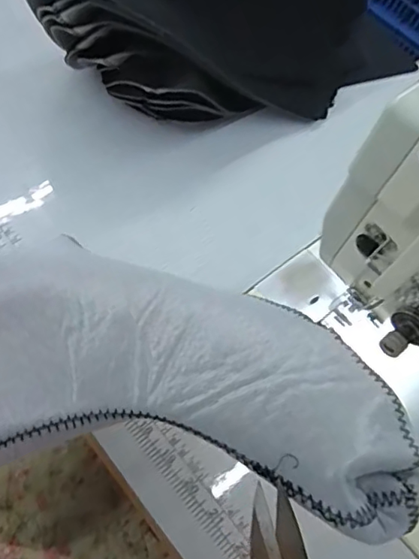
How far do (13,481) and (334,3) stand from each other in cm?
57.4

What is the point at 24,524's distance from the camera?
508 mm

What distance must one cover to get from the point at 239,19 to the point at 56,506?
529 mm

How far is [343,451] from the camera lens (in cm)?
19.6

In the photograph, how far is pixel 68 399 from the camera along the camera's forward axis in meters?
0.215

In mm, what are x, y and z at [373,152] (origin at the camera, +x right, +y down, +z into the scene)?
(79, -64, 280)

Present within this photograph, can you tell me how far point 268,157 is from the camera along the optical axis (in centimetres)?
53.1

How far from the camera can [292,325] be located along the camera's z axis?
236 millimetres

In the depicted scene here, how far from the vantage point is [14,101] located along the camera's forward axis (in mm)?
532

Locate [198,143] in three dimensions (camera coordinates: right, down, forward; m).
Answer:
(-0.016, -0.134, 0.523)

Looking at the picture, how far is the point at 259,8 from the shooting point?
0.538 meters

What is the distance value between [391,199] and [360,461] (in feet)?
0.478

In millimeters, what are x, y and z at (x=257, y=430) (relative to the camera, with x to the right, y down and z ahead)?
(15, 56, 203)

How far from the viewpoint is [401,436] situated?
0.208 metres

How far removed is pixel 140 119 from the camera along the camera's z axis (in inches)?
20.29

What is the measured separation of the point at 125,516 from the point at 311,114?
0.488 m
